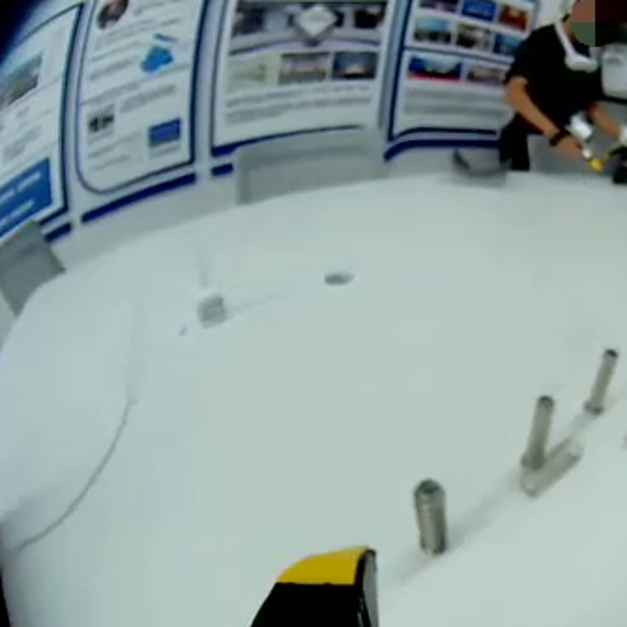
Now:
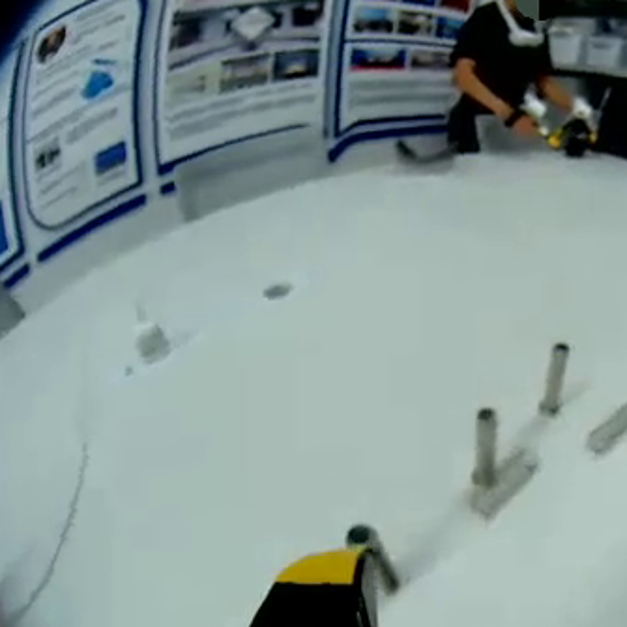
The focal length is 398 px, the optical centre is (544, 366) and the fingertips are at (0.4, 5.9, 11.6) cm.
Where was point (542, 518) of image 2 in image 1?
[582, 501]
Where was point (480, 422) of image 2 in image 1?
[538, 407]
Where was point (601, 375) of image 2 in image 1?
out of view
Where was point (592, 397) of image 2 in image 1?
out of view
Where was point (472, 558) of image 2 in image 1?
[517, 531]
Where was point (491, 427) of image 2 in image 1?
[548, 414]
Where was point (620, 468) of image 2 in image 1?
out of view
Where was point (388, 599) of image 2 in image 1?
[437, 558]
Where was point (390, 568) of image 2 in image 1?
[443, 528]
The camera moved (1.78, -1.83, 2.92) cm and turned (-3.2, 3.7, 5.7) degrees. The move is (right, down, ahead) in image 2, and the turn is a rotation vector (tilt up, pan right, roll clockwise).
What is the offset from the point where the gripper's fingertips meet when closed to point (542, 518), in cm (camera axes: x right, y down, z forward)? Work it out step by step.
Same point in image 1: (582, 501)
Lens distortion: small
Without the rotation = (582, 501) rotated by (3.2, -3.7, -5.7) degrees = (568, 473)
Disparity in y = 473 − 518 = -45 px
Pixels from centre = 473 − 366 = 107 px
Depth = (focal length × move down − pixels from centre × move ahead) ÷ disparity = (398 × (-1.83) − 107 × 2.92) ÷ (-45) = (-728.34 − 312.44) ÷ (-45) = -1040.78 ÷ (-45) = 23.1 cm
Right of the camera ≈ -0.1 cm
Down from the camera ≈ 9.3 cm
Offset = (right, down, depth) − fingertips = (-0.1, 9.3, 23.1) − (0.4, 5.9, 11.6) = (-0.5, 3.4, 11.5) cm
Would the fingertips close on that exact spot? no
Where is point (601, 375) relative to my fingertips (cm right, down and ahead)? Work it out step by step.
Same point in image 1: out of view, so can't triangulate
Depth ≈ 34.3 cm
Right of the camera = (x − centre x) × depth ÷ focal length = (601 − 544) × 34.3 ÷ 398 = 4.9 cm
Down from the camera = (y − centre y) × depth ÷ focal length = (375 − 366) × 34.3 ÷ 398 = 0.8 cm
Offset = (right, down, depth) − fingertips = (4.9, 0.8, 34.3) − (0.4, 5.9, 11.6) = (4.5, -5.1, 22.7) cm
Would the fingertips close on that exact spot? no
